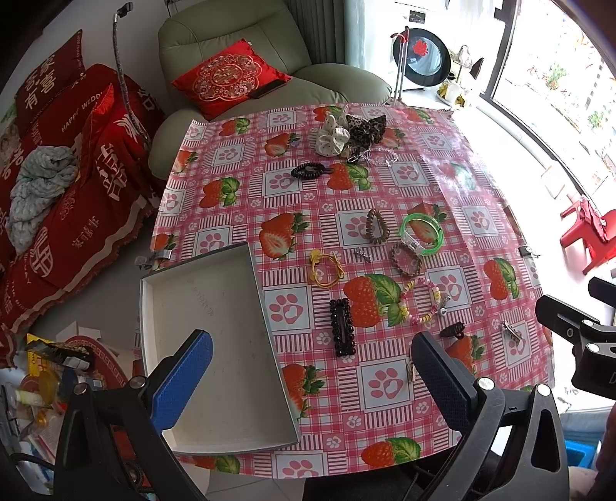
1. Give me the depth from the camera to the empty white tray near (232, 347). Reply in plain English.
In this image, the depth of the empty white tray near (232, 347) is roughly 313 millimetres.
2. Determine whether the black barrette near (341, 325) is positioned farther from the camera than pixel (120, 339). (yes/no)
No
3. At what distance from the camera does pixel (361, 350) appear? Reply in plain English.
In camera coordinates, pixel (361, 350) has a depth of 306 millimetres.
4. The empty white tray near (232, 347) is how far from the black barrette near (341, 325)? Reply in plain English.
The vector from the black barrette near (341, 325) to the empty white tray near (232, 347) has a length of 158 millimetres.
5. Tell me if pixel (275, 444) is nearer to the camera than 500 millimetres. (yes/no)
Yes
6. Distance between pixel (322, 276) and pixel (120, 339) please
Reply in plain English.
The Euclidean distance from pixel (322, 276) to pixel (120, 339) measures 1125 millimetres.
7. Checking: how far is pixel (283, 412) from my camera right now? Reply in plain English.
The camera's distance to pixel (283, 412) comes out to 271 millimetres.
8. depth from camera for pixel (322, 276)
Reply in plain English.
Pixel (322, 276) has a depth from the camera of 354 millimetres.
